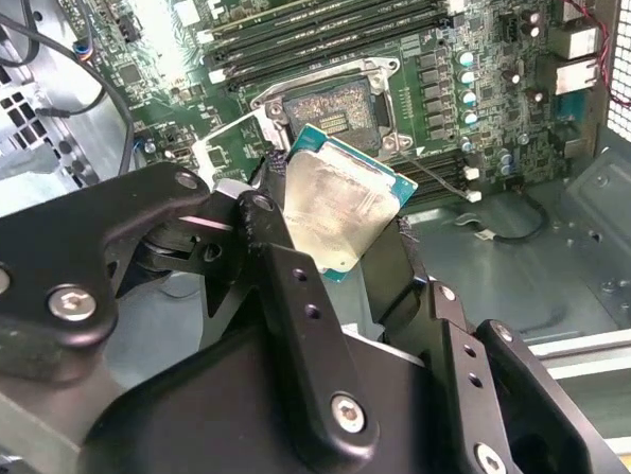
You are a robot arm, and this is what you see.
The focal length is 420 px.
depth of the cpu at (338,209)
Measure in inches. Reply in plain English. The distance between the lens and the cpu at (338,209) is 5.8 in.
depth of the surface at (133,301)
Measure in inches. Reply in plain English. The distance between the lens and the surface at (133,301) is 14.1 in.
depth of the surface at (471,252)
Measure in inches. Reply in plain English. The distance between the lens and the surface at (471,252) is 11.6 in.
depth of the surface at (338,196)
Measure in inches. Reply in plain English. The distance between the lens and the surface at (338,196) is 5.7 in.
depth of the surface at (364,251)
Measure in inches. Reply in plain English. The distance between the lens and the surface at (364,251) is 6.2 in.
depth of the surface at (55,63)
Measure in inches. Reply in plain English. The distance between the lens and the surface at (55,63) is 11.1 in.
